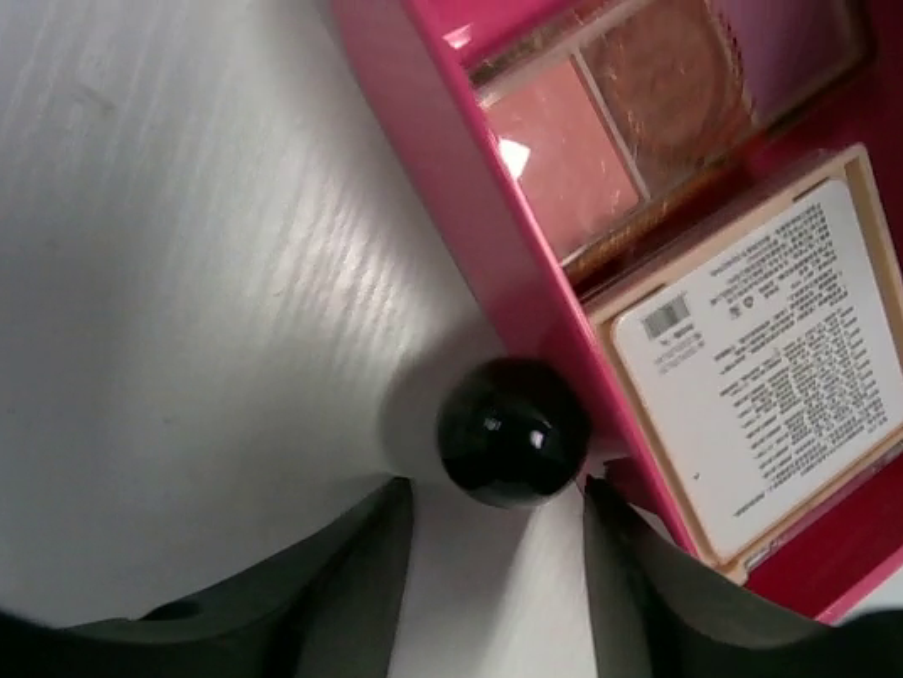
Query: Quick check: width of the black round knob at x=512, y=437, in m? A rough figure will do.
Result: 0.03
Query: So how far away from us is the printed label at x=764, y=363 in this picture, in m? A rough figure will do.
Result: 0.13
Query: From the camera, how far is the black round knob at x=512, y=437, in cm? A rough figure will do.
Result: 11
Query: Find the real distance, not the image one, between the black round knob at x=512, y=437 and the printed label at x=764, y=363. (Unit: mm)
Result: 52
